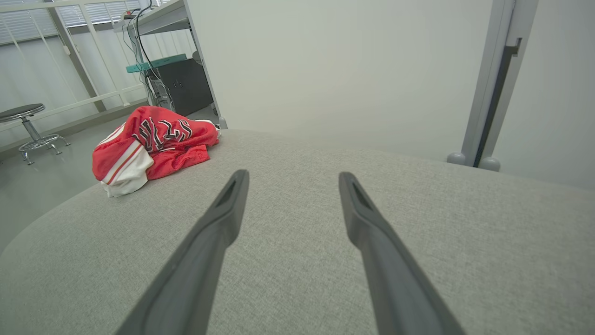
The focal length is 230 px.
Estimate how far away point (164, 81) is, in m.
1.786
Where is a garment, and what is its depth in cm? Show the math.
Pixel: (158, 144)
Opposite edges: (137, 108), (166, 175)
Apparent span = sqrt((166 - 137)^2 + (175 - 108)^2) = 73 px
Physical span: about 12.2 cm
Distance from the camera = focal length * physical span / apparent span = 230 * 12.2 / 73 = 38.4 cm
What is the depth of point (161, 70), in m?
1.744
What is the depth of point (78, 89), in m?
2.183
